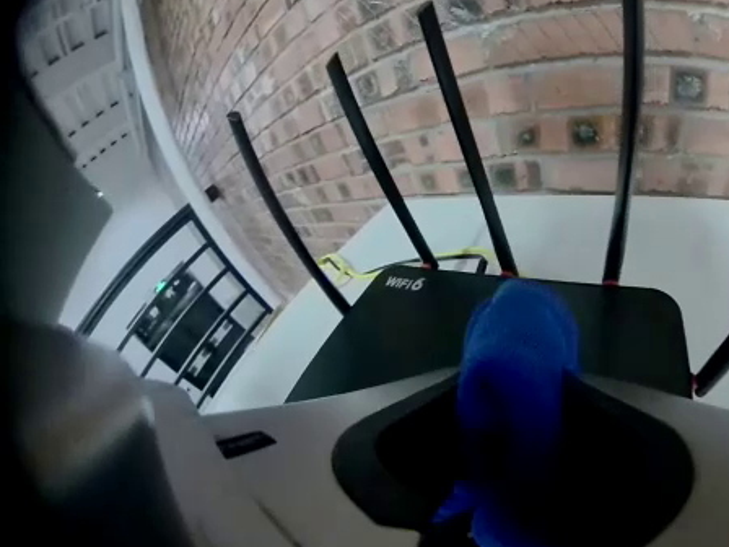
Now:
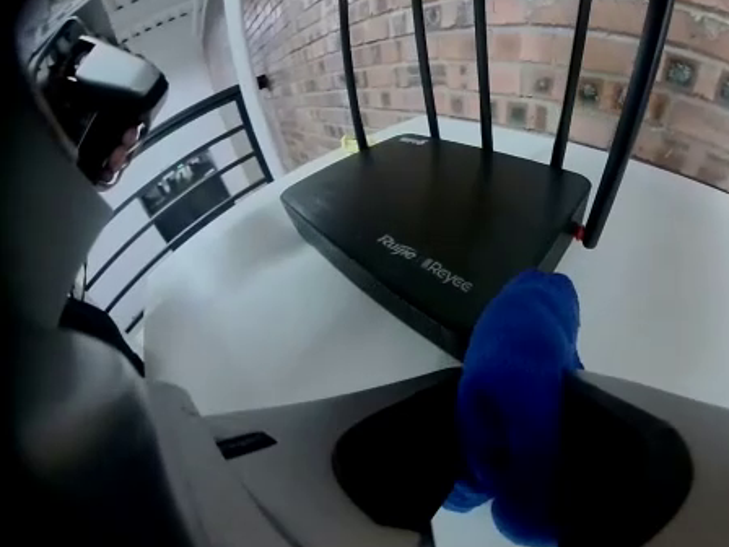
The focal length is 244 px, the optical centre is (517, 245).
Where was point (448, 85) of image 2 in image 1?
[411, 161]
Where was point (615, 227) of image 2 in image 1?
[694, 319]
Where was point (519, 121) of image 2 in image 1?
[508, 184]
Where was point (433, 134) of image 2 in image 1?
[426, 258]
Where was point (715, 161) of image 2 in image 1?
out of view
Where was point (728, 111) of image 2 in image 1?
out of view
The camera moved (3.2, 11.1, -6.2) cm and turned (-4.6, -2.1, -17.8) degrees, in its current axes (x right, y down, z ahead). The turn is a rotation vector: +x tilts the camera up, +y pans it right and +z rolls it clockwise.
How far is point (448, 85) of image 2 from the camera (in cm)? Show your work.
In image 1: (411, 161)
Lens distortion: too large to triangulate
Estimated depth ≈ 45.9 cm
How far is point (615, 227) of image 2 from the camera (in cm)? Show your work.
In image 1: (694, 319)
Lens distortion: too large to triangulate
Estimated depth ≈ 24.1 cm
